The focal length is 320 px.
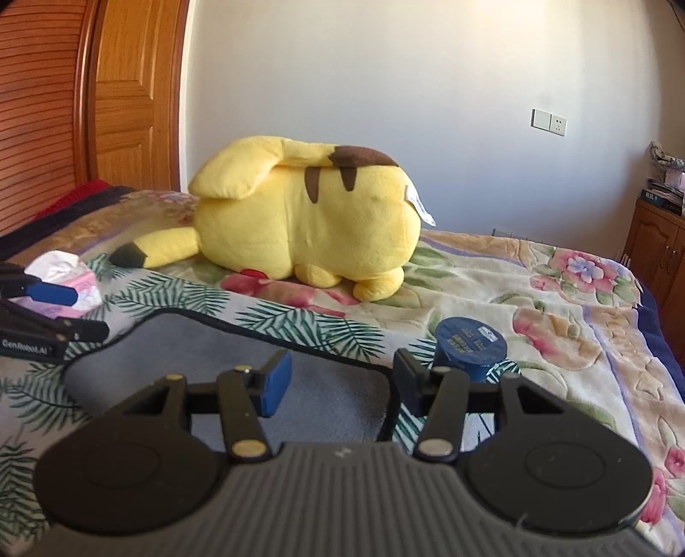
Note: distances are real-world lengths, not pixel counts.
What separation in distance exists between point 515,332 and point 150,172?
1.762m

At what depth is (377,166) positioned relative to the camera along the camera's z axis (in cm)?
44.9

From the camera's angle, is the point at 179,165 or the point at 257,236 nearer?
the point at 257,236

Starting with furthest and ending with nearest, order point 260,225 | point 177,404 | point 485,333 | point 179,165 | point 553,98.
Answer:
point 179,165, point 553,98, point 260,225, point 485,333, point 177,404

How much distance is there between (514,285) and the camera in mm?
529

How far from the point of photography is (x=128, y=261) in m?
0.425

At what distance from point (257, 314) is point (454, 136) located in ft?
3.983

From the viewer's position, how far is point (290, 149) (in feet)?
1.480

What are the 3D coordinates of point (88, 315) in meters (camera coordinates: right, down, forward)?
(-0.335, 0.045, 0.314)

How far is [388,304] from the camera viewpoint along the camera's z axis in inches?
18.28

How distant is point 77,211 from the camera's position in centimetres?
57.1

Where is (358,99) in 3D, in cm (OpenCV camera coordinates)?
(6.5, -81.0, 124.8)

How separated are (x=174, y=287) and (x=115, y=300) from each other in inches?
3.60

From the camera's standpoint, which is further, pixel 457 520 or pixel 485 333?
pixel 485 333

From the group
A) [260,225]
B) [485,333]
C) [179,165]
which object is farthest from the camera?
[179,165]

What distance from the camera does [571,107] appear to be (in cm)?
96.8

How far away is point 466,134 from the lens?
46.79 inches

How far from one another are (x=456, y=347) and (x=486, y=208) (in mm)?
1245

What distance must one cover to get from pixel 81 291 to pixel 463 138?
1.386m

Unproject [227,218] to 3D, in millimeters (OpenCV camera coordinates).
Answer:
(-178, -96, 453)

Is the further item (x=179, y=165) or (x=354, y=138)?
(x=179, y=165)

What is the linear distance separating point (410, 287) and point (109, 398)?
0.434 m

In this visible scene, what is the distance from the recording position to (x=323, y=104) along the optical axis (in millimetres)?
1298
